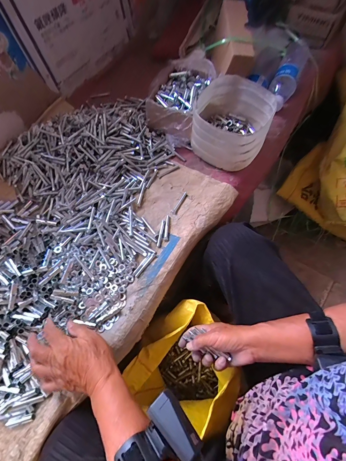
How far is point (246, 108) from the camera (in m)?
0.46
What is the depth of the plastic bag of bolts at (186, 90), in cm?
59.6
